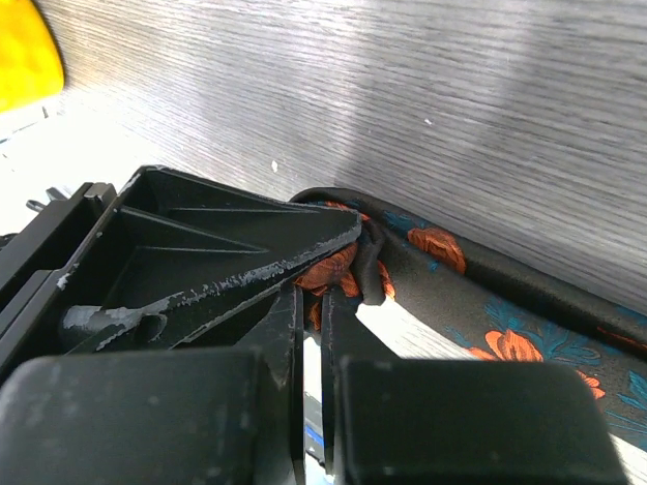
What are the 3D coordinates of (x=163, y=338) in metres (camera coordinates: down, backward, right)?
(0.026, -0.111, -0.044)

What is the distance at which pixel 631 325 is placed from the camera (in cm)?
10.5

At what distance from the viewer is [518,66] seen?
0.097 m

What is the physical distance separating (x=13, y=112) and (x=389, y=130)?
0.324m

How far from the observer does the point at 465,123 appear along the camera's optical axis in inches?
4.46

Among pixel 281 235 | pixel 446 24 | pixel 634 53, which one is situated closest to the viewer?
pixel 634 53

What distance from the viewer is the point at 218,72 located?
0.574ft

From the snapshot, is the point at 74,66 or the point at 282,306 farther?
the point at 74,66

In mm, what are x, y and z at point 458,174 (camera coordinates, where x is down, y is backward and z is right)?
(-21, -123, 41)

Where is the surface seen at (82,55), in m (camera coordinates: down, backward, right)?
(-0.120, -0.257, -0.154)

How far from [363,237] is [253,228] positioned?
41 millimetres

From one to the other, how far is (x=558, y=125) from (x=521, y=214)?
0.028 meters

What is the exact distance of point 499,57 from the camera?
0.323ft

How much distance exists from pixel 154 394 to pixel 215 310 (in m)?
0.091

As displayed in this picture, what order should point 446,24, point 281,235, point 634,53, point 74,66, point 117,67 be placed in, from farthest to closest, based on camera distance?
point 74,66 > point 117,67 > point 281,235 > point 446,24 > point 634,53

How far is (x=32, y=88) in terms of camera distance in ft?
0.910

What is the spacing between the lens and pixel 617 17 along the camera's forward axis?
0.080 meters

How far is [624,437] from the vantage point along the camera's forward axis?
31 millimetres

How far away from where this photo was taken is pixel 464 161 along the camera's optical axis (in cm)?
12.0

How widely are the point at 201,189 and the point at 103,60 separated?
0.510 feet

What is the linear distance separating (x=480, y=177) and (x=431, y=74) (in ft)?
0.107

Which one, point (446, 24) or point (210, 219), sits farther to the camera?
point (210, 219)
